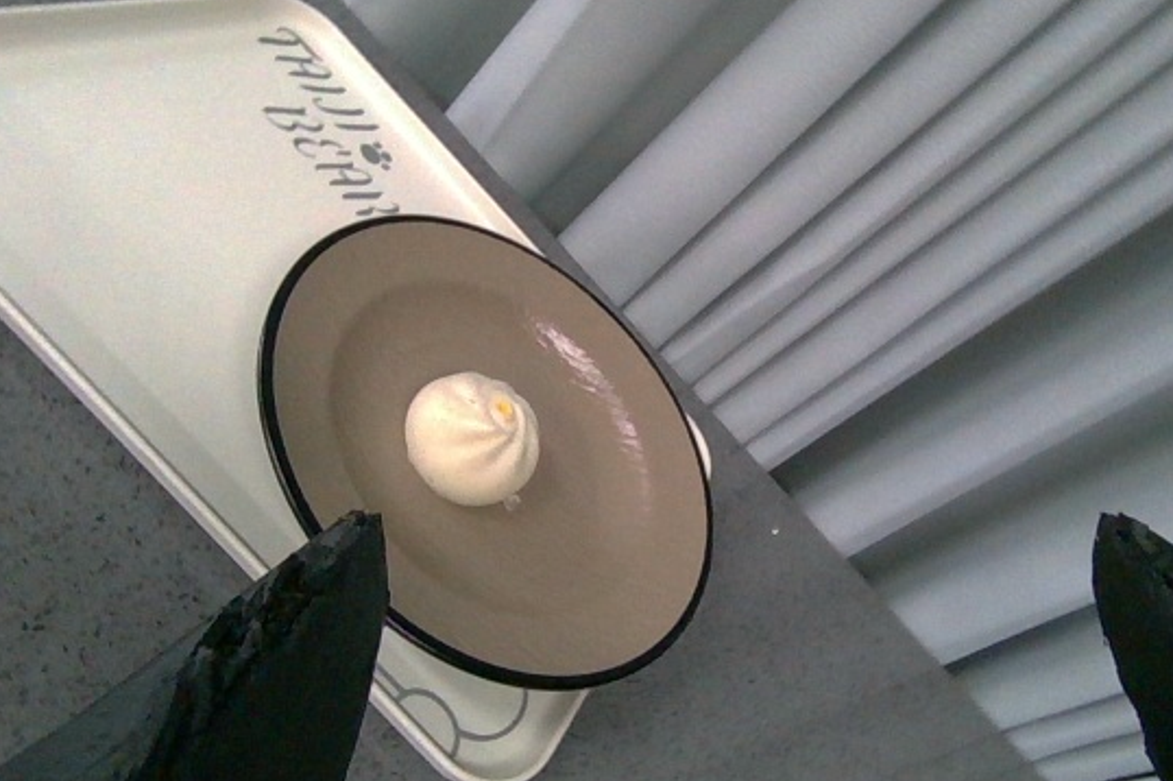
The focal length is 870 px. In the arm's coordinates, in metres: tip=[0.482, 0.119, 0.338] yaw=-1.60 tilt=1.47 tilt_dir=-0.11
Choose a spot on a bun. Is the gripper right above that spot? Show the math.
Bun: pixel (476, 441)
Where the gripper would land: below the image
Error right in the image ≈ 0.038 m
Error up in the image ≈ 0.170 m
Image right, in the arm's axes = (cos(yaw), sin(yaw)) = (cos(-1.60), sin(-1.60)) = (-0.029, -1.000)
Image up, in the arm's axes = (-sin(yaw), cos(yaw)) = (1.000, -0.029)
Move = error right × image right + error up × image up = 0.038 × (-0.029, -1.000) + 0.170 × (1.000, -0.029) = (0.169, -0.043) m
Target = tip + move = (0.482, 0.119) + (0.169, -0.043) = (0.651, 0.076) m
Distance to move = √(0.169² + (-0.043)²) = 0.174 m
Lined up (within 0.02 m)? 0.174 ≥ 0.02, so no
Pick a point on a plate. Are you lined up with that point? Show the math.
Plate: pixel (587, 542)
Where the gripper would land: below the image
Error right in the image ≈ 0.110 m
Error up in the image ≈ 0.176 m
Image right, in the arm's axes = (cos(yaw), sin(yaw)) = (cos(-1.60), sin(-1.60)) = (-0.029, -1.000)
Image up, in the arm's axes = (-sin(yaw), cos(yaw)) = (1.000, -0.029)
Move = error right × image right + error up × image up = 0.110 × (-0.029, -1.000) + 0.176 × (1.000, -0.029) = (0.173, -0.115) m
Target = tip + move = (0.482, 0.119) + (0.173, -0.115) = (0.655, 0.004) m
Distance to move = √(0.173² + (-0.115)²) = 0.208 m
Lined up (within 0.02 m)? 0.208 ≥ 0.02, so no
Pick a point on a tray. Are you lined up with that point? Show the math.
Tray: pixel (129, 160)
Where the gripper would land: below the image
Error right in the image ≈ -0.125 m
Error up in the image ≈ 0.269 m
Image right, in the arm's axes = (cos(yaw), sin(yaw)) = (cos(-1.60), sin(-1.60)) = (-0.029, -1.000)
Image up, in the arm's axes = (-sin(yaw), cos(yaw)) = (1.000, -0.029)
Move = error right × image right + error up × image up = -0.125 × (-0.029, -1.000) + 0.269 × (1.000, -0.029) = (0.273, 0.117) m
Target = tip + move = (0.482, 0.119) + (0.273, 0.117) = (0.755, 0.236) m
Distance to move = √(0.273² + 0.117²) = 0.297 m
Lined up (within 0.02 m)? 0.297 ≥ 0.02, so no
